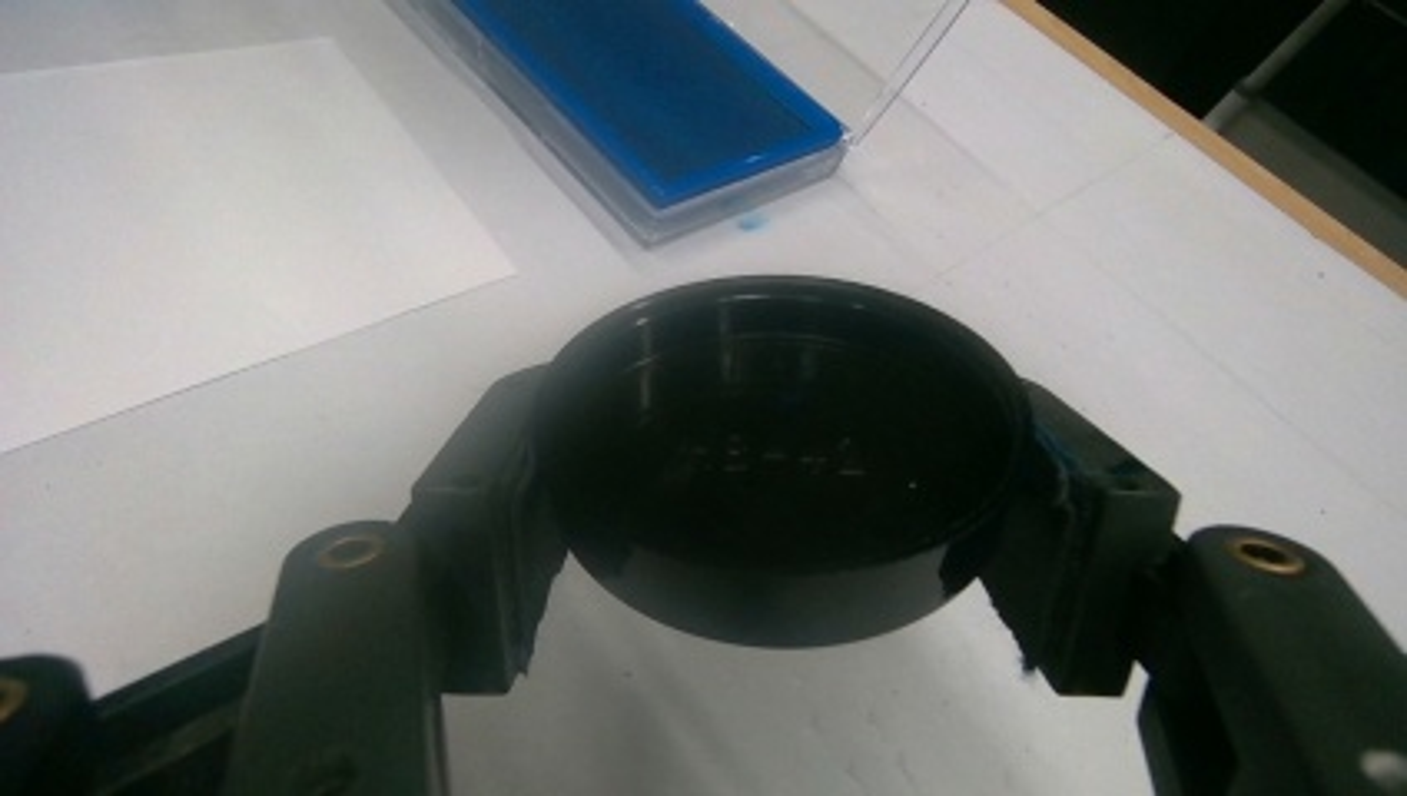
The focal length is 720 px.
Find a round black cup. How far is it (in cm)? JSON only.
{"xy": [784, 419], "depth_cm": 8.6}
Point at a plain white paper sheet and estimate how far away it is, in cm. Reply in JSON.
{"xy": [237, 220], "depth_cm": 16.6}
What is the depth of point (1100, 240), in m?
0.273
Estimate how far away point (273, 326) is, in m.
0.153
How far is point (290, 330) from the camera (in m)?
0.154
